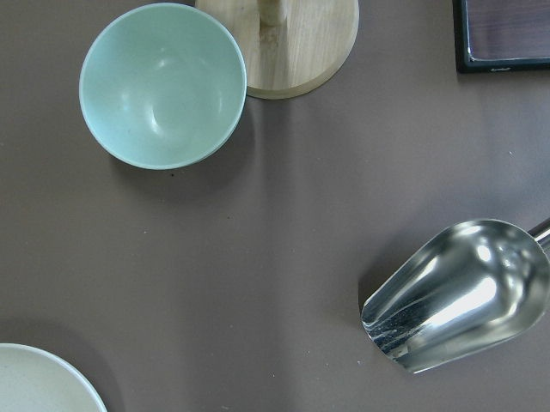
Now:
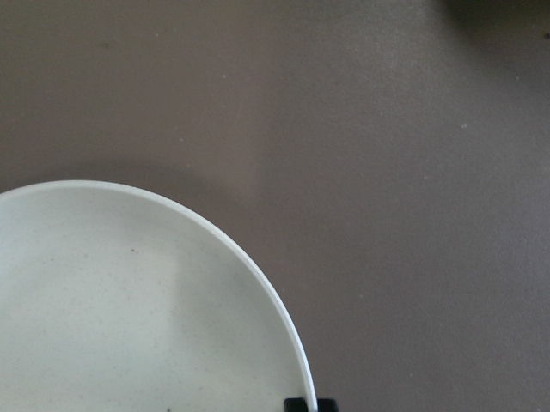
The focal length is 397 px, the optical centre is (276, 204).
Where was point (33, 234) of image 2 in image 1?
out of view
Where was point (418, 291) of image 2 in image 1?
[145, 318]
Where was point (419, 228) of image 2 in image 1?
[138, 288]
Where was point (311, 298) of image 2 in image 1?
[98, 338]
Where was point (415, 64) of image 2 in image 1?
[114, 208]
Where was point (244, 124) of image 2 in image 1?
[42, 263]
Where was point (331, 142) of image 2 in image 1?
[86, 260]
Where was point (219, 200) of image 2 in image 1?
[42, 305]
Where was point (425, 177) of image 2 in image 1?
[134, 262]
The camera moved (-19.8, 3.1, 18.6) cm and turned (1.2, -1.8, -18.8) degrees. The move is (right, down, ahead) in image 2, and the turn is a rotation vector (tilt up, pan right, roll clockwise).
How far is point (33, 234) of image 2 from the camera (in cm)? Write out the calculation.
Same point in image 1: out of view, so can't triangulate
Estimated depth ≈ 17.2 cm
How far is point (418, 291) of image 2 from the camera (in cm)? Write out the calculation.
Same point in image 1: (145, 318)
Lens distortion: small
Without the rotation = (145, 318) rotated by (-1.2, 1.8, 18.8) degrees = (127, 279)
Shift in x = 127 - 418 = -291 px
Pixels from centre = 127 - 276 = -149 px
Depth = (focal length × move right - pixels from centre × move ahead) / shift = (397 × (-19.8) - (-149) × 18.6) / (-291) = (-7860.6 - (-2771.4)) / (-291) = -5089.2 / (-291) = 17.5 cm
